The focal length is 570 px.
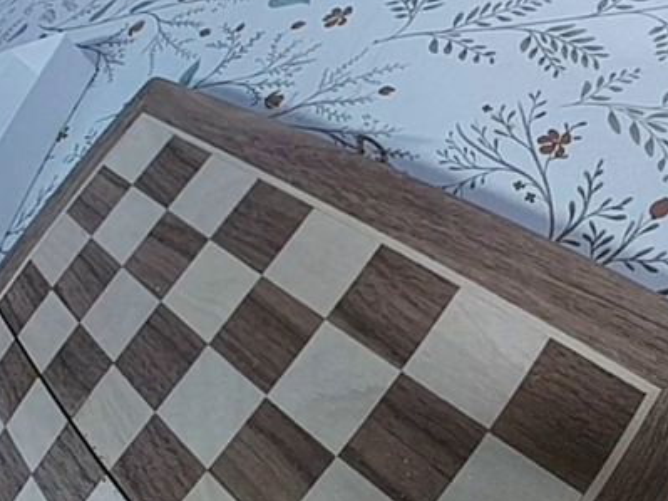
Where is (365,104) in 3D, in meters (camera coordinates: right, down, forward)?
(0.014, -0.064, 0.247)

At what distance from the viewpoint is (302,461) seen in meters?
0.155

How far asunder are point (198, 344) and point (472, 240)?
96mm

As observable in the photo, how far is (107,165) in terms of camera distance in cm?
25.9

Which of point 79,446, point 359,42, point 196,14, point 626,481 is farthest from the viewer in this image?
point 196,14

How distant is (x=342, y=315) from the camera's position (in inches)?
6.83

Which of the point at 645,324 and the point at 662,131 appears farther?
the point at 662,131

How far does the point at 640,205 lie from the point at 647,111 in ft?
0.138

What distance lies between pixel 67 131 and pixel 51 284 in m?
0.150

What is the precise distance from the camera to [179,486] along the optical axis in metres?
0.164

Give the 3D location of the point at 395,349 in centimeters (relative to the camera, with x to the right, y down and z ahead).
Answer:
(1.8, 2.8, 16.1)

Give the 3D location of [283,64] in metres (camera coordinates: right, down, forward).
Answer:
(-0.025, -0.095, 0.282)

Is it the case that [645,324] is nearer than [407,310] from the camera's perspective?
Yes

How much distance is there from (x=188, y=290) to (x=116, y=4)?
0.324 meters

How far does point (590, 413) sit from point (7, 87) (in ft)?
1.397

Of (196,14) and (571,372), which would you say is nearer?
(571,372)

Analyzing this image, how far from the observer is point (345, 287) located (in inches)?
6.99

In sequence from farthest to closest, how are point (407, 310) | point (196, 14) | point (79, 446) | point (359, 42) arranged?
point (196, 14), point (359, 42), point (79, 446), point (407, 310)

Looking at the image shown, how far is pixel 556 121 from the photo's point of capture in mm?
205

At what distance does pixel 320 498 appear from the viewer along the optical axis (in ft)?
0.484

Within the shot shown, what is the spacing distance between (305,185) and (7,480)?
16.8 cm

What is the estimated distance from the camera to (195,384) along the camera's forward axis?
18.1cm

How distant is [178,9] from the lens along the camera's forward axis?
1.185ft
